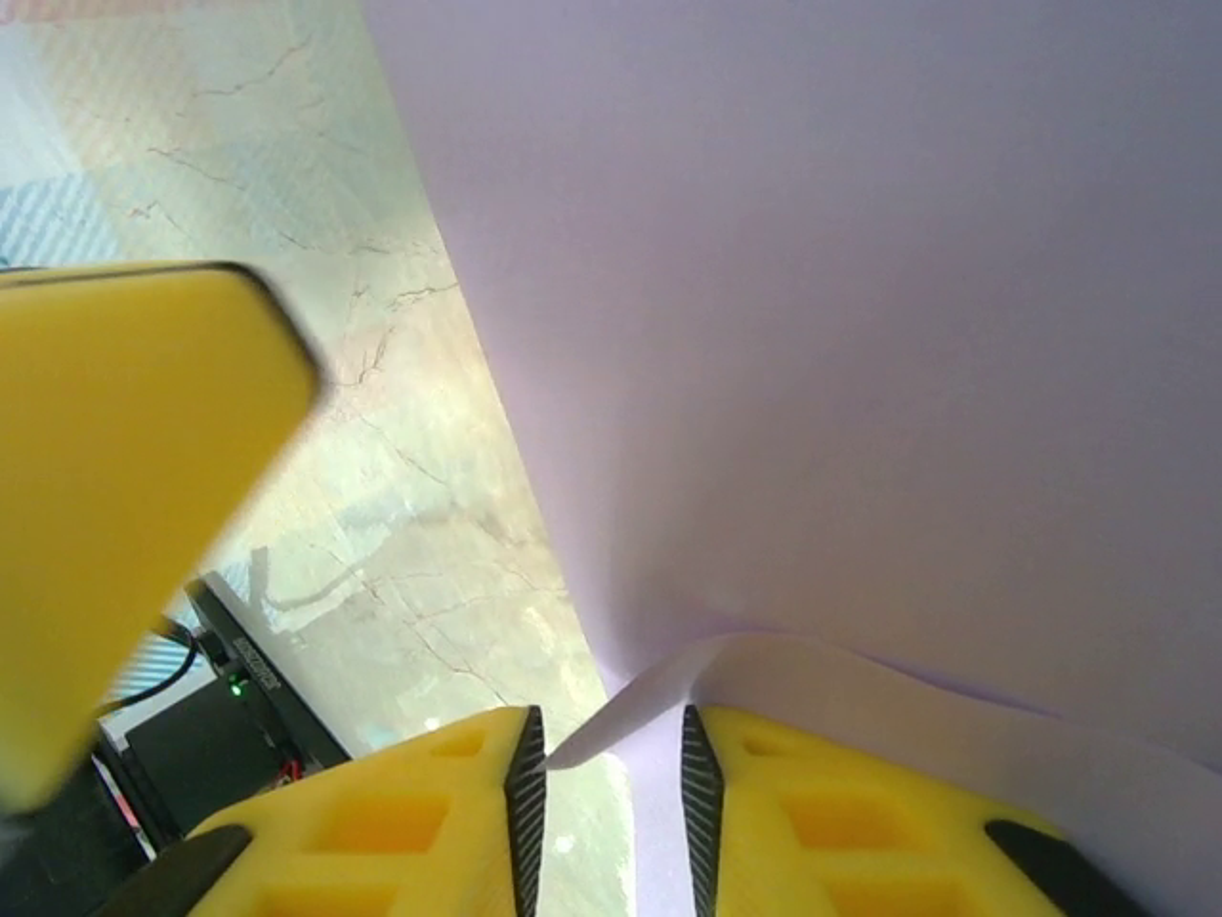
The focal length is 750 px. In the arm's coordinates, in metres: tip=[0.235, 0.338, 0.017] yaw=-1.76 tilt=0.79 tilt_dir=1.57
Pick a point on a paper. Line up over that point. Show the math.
Paper: pixel (860, 287)
Going straight down, the gripper lands at: (653, 709)
Gap right in the picture ≈ 0.017 m
Gap up in the picture ≈ 0.060 m
Picture right, in the arm's axes = (cos(yaw), sin(yaw)) = (cos(-1.76), sin(-1.76)) = (-0.188, -0.982)
Picture up, in the arm's axes = (-sin(yaw), cos(yaw)) = (0.982, -0.188)
Move = gap right × picture right + gap up × picture up = 0.017 × (-0.188, -0.982) + 0.060 × (0.982, -0.188) = (0.056, -0.028) m
Goal = tip + move = (0.235, 0.338) + (0.056, -0.028) = (0.291, 0.310) m
Length of the move = √(0.056² + (-0.028)²) = 0.063 m
Lined up already (within 0.02 m)? 0.063 ≥ 0.02, so no
